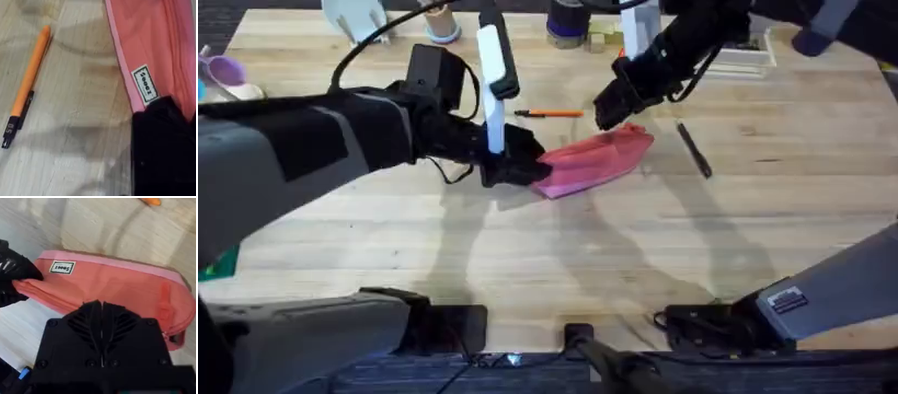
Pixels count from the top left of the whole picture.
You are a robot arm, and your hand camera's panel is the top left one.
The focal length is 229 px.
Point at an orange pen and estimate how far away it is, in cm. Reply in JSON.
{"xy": [27, 89], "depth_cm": 25.0}
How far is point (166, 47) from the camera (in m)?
0.198
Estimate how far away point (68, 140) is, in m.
0.243
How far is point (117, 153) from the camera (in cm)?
24.3
